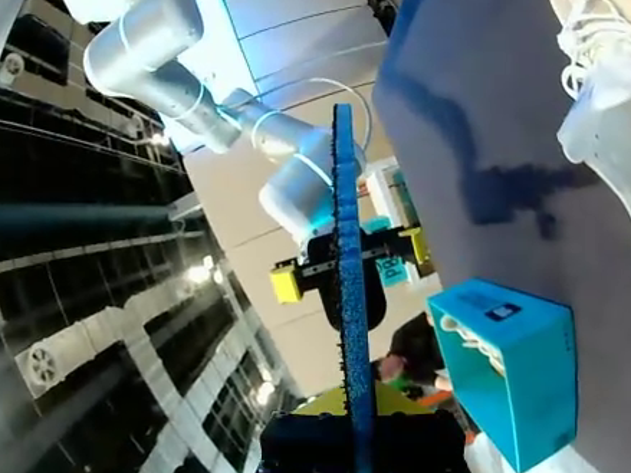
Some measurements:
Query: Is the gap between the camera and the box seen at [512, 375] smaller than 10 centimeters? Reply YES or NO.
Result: NO
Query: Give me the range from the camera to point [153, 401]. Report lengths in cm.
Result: 416.4 centimeters
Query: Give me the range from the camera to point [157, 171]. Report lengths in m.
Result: 6.135 meters
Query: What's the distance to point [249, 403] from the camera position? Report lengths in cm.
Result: 651.1 centimeters
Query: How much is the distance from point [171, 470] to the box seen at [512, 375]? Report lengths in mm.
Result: 5784 millimeters
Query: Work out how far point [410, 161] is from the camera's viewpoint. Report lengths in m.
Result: 0.856 meters
